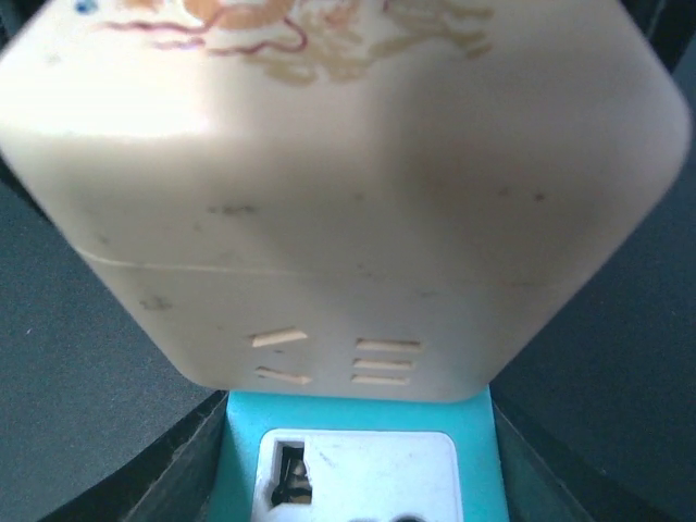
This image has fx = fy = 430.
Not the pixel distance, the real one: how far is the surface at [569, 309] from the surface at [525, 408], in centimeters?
Around 3 centimeters, point to point.
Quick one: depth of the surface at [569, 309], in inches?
Close to 5 inches.
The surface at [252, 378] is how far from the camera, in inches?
Somewhere near 3 inches.
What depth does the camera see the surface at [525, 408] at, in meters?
Depth: 0.11 meters.
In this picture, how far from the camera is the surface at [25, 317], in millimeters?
129 millimeters or so.
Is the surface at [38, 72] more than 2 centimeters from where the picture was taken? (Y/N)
Y
